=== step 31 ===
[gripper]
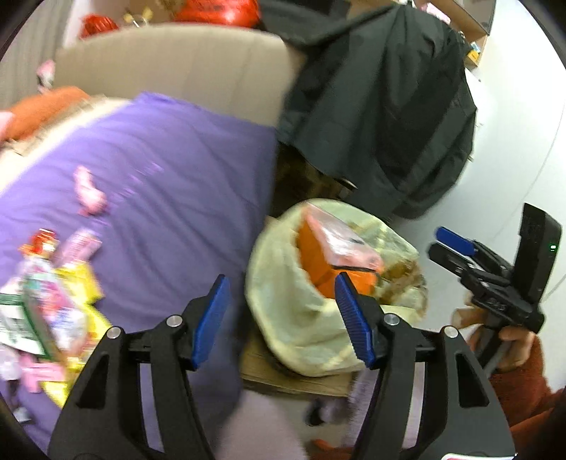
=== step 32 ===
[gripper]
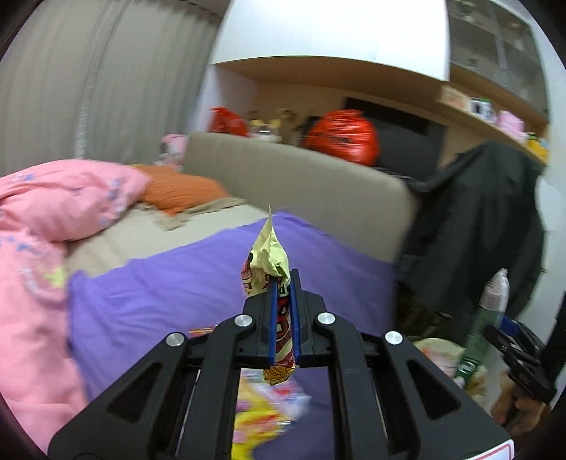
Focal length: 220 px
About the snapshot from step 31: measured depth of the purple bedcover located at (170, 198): 316 mm
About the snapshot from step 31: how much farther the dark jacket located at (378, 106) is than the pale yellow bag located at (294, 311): 266 mm
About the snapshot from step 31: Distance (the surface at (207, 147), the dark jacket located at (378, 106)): 476 mm
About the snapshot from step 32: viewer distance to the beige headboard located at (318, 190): 949 mm
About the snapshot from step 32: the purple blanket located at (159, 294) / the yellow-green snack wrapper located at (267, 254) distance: 415 mm
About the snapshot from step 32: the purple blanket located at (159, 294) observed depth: 408 mm
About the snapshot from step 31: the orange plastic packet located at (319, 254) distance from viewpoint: 228 mm
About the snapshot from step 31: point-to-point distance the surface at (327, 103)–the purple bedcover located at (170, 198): 498 mm
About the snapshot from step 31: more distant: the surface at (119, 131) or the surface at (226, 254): The surface at (119, 131)
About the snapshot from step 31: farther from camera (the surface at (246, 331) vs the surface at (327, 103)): The surface at (327, 103)
